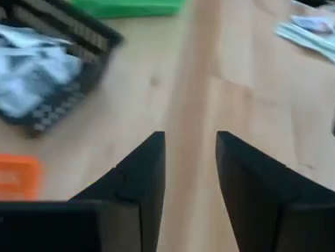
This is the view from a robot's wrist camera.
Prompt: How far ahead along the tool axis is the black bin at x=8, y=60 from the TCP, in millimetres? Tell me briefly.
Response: 128 mm.

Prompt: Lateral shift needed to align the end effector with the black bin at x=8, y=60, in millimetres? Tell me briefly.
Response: Estimate: 139 mm left.

